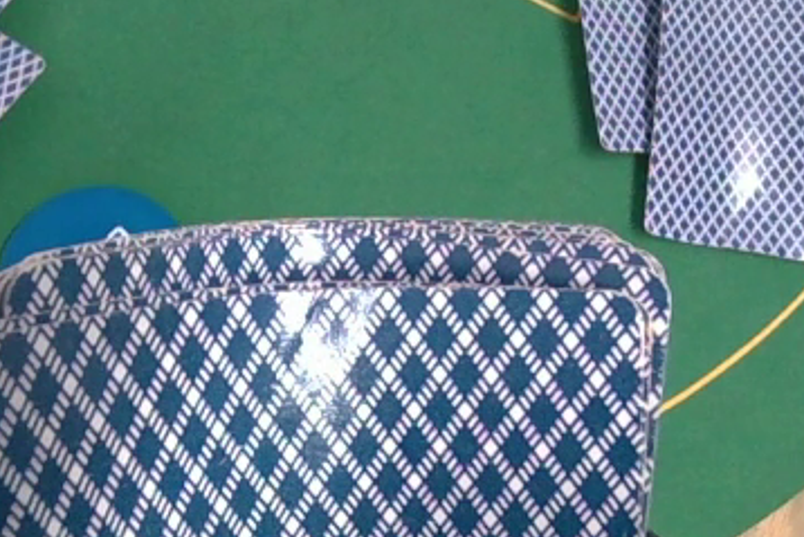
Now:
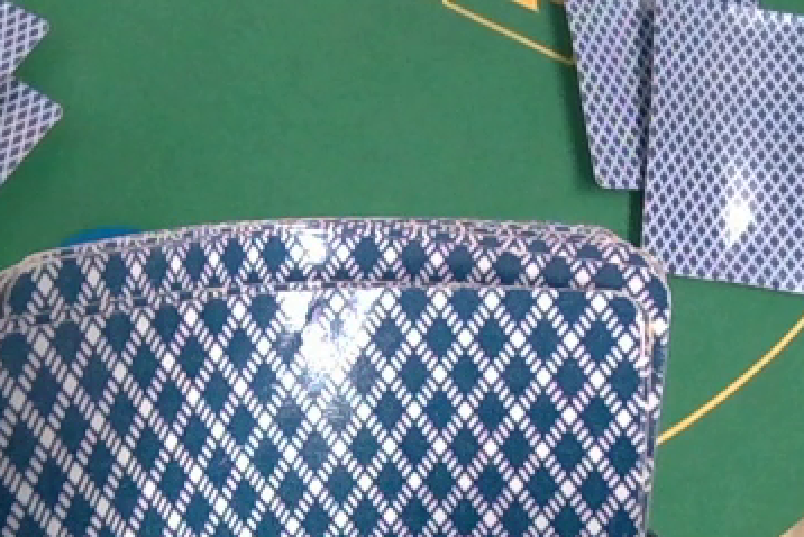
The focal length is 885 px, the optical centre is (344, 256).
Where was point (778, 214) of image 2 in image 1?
[785, 180]
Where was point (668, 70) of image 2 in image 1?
[676, 29]
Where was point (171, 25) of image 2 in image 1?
out of view
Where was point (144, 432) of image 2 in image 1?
moved
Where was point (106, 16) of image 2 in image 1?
out of view
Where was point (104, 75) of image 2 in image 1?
[88, 26]
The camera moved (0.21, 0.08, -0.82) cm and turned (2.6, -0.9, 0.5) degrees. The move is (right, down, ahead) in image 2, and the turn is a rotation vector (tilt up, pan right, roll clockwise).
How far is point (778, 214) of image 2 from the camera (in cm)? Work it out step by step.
Same point in image 1: (785, 180)
Lens distortion: small
Without the rotation = (785, 180) rotated by (-2.6, 0.9, -0.5) degrees = (801, 216)
Disparity in x = 801 - 778 = 23 px
Pixels from centre = 801 - 344 = 457 px
Depth = (focal length · move right - pixels from centre · move ahead) / disparity = (885 · 0.21 - 457 · (-0.82)) / 23 = (185.85 - (-374.74)) / 23 = 560.59 / 23 = 24.4 cm
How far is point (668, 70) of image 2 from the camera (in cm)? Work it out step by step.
Same point in image 1: (676, 29)
Lens distortion: small
Without the rotation = (676, 29) rotated by (-2.6, 0.9, -0.5) degrees = (687, 67)
Disparity in x = 687 - 668 = 19 px
Pixels from centre = 687 - 344 = 343 px
Depth = (focal length · move right - pixels from centre · move ahead) / disparity = (885 · 0.21 - 343 · (-0.82)) / 19 = (185.85 - (-281.26)) / 19 = 467.11 / 19 = 24.6 cm
